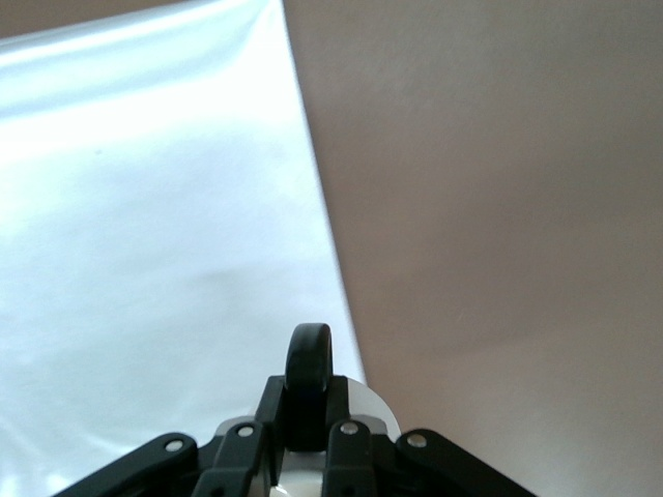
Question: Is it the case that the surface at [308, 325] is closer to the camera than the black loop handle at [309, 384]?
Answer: No.

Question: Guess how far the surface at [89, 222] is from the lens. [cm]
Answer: 29.8

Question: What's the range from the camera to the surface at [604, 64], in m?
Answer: 0.275

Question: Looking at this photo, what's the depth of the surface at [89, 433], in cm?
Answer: 36.1

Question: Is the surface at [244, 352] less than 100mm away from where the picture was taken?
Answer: No.

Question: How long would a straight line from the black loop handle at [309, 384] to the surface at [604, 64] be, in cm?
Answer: 29.6

